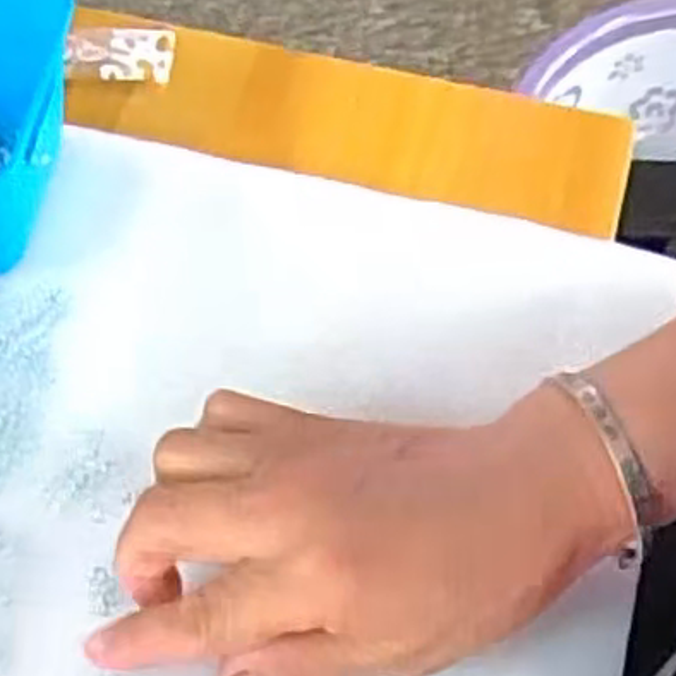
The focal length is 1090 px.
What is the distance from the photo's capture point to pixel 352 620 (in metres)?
0.30

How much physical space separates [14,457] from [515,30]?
0.95 meters

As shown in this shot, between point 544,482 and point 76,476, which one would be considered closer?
point 544,482

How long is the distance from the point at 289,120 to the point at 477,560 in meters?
0.25

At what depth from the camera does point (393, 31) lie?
1194 millimetres

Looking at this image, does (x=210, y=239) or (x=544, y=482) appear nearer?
(x=544, y=482)

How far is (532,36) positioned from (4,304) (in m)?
0.91

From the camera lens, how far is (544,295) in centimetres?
42.8

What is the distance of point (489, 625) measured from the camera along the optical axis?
30.7 centimetres

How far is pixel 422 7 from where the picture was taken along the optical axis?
47.59 inches

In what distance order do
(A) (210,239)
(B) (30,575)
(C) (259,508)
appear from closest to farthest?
(C) (259,508)
(B) (30,575)
(A) (210,239)

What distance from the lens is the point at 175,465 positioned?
317mm

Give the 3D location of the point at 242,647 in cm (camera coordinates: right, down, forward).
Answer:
(-2.8, 9.0, 31.0)

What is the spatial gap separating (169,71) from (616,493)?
282 mm

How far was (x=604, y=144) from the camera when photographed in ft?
1.59

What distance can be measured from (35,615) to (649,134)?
62.8cm

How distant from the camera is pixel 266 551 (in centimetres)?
30.8

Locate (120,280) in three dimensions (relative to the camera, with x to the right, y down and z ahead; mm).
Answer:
(-82, -21, 412)

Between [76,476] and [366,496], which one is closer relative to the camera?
[366,496]

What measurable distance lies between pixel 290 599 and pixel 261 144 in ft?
0.82

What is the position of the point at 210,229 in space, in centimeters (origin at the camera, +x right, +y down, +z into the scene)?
(-5.0, -4.2, 42.6)

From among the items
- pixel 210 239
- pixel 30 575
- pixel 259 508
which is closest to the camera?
pixel 259 508

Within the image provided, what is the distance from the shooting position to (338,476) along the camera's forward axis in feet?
1.04
